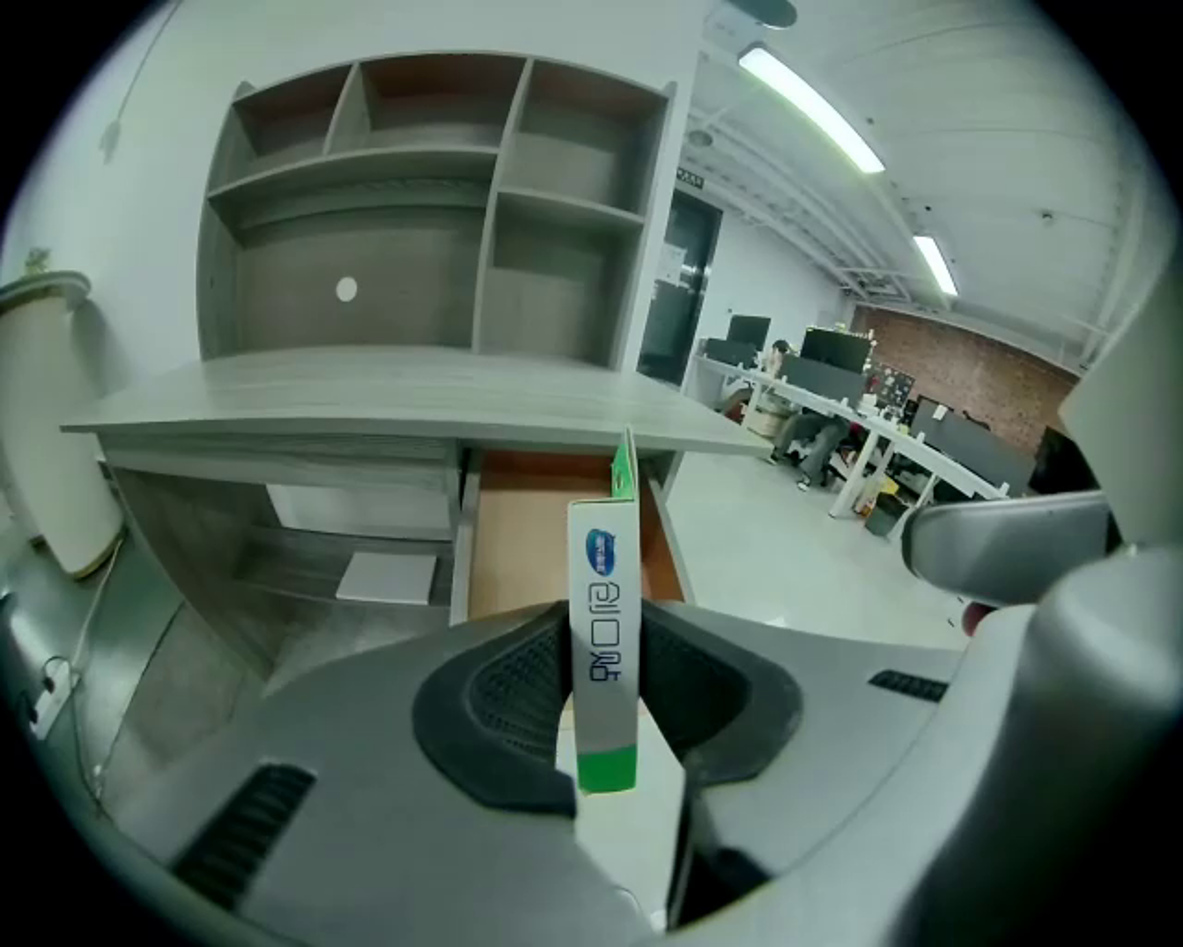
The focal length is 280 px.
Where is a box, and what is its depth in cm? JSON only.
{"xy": [601, 528], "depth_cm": 9.8}
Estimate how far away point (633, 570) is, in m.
0.096
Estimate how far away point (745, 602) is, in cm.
93.4
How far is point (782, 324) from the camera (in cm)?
314.8
